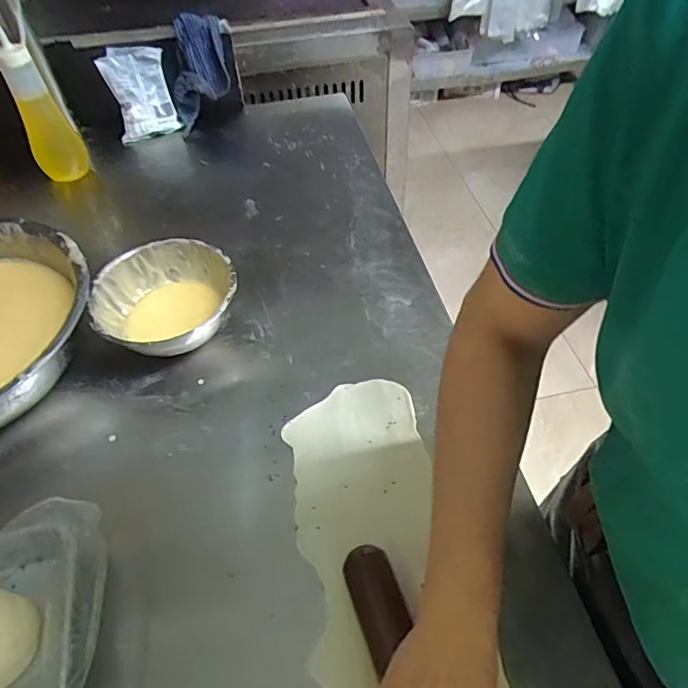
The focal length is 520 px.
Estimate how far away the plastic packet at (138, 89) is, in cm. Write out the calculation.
Opposite edges: (125, 46), (151, 138)
True size: about 17.0 cm
Size in pixels = sqrt((151 - 125)^2 + (138 - 46)^2) = 96 px
Depth = focal length * true size / size in pixels = 520 * 17.0 / 96 = 92.1 cm
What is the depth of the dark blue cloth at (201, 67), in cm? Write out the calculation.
Opposite edges: (186, 12), (186, 136)
True size: about 22.0 cm
Size in pixels = 136 - 12 = 124 px
Depth = focal length * true size / size in pixels = 520 * 22.0 / 124 = 92.3 cm
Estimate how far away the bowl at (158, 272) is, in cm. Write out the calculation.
Opposite edges: (89, 296), (234, 295)
True size: about 17.6 cm
Size in pixels = sqrt((234 - 89)^2 + (296 - 295)^2) = 145 px
Depth = focal length * true size / size in pixels = 520 * 17.6 / 145 = 63.1 cm
